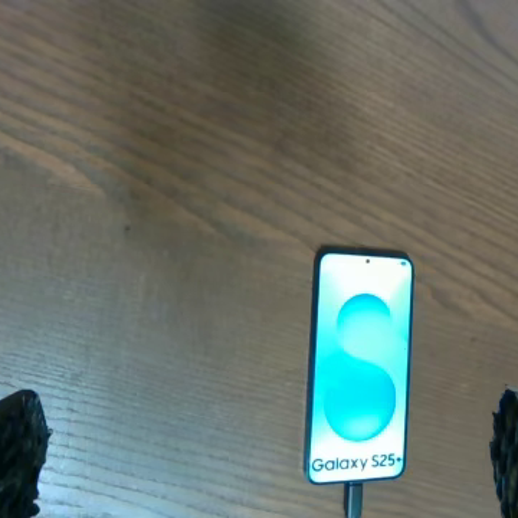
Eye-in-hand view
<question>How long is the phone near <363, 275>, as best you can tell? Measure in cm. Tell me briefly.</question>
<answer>Looks like 15.9 centimetres.</answer>
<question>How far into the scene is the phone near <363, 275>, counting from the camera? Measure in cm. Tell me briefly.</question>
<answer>Estimated at 32.4 centimetres.</answer>
